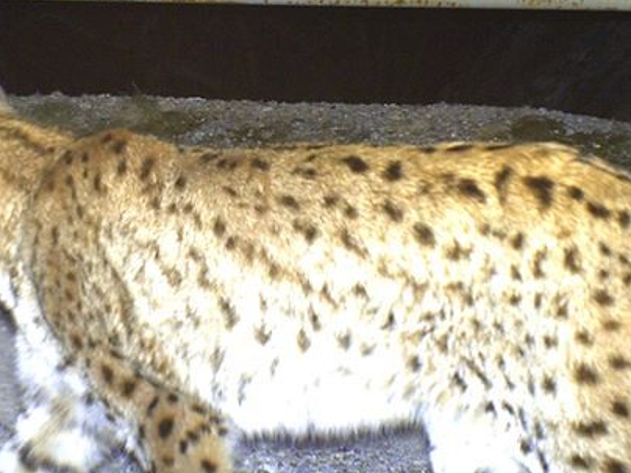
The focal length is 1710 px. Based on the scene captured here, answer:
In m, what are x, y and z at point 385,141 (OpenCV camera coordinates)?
(0.29, -0.40, 7.22)

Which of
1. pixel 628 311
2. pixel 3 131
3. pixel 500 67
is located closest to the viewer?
pixel 628 311

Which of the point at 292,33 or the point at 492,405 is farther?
the point at 292,33

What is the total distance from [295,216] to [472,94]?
11.3 metres

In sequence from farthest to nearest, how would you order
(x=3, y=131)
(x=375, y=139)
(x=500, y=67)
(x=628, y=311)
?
(x=500, y=67) → (x=375, y=139) → (x=3, y=131) → (x=628, y=311)

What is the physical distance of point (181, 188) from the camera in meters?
3.80

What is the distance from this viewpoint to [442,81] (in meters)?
15.3

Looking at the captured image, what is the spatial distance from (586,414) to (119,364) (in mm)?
1021

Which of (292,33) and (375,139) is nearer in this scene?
(375,139)

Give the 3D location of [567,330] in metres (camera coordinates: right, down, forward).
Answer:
(0.46, 0.17, 3.19)

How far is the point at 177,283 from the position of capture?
3.68 meters

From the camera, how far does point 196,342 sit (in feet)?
12.0

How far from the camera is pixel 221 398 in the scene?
11.9ft

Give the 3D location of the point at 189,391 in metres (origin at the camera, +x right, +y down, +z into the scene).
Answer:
(-0.27, 0.33, 3.61)

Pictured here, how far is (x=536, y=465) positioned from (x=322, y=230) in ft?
2.23

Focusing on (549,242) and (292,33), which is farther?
(292,33)

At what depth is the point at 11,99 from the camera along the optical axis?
7904 mm

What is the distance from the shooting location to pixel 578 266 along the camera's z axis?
326 cm

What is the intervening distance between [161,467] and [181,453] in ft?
0.17

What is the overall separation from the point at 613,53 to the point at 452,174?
11.0m

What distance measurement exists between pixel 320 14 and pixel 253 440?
1143cm

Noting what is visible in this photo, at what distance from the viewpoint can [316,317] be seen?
3.55 metres

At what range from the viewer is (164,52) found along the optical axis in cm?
1572
